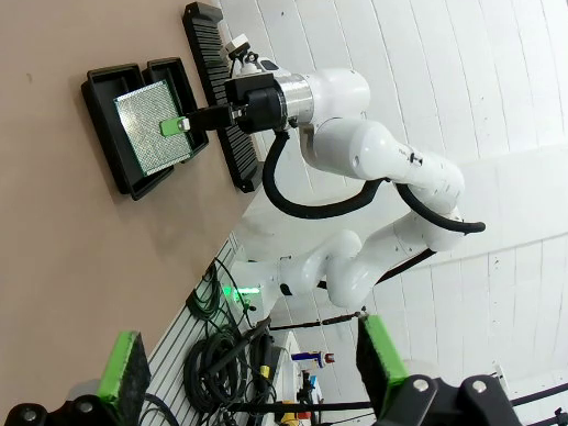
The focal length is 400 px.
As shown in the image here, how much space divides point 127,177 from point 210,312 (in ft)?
1.829

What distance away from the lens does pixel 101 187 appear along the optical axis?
0.495 meters

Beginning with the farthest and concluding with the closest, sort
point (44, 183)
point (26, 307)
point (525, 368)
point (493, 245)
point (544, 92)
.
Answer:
point (525, 368)
point (493, 245)
point (544, 92)
point (44, 183)
point (26, 307)

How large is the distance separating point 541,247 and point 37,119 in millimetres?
2593

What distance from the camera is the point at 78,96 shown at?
1.540ft

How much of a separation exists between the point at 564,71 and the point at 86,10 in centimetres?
227.4

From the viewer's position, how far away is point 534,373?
2.537m

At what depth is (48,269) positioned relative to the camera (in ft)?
1.244

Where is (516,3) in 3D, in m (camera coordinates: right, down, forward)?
(1.253, -1.096, 1.643)

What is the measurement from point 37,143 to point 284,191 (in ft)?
6.298

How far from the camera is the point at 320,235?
7.466 feet

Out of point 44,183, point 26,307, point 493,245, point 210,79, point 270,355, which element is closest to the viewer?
point 26,307

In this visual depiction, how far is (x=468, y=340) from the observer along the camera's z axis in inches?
98.93

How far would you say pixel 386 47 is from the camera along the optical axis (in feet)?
6.187

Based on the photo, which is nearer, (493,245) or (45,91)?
(45,91)

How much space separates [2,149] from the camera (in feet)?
1.108

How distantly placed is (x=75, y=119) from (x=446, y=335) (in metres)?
2.681

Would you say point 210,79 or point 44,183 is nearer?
point 44,183

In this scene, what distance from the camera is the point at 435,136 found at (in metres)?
2.023

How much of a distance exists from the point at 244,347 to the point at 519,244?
1.841 metres

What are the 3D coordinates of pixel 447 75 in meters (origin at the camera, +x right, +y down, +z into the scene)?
(0.868, -0.718, 1.883)

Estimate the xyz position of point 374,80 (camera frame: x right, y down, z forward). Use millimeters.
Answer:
(477, -689, 1966)

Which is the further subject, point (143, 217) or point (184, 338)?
point (184, 338)
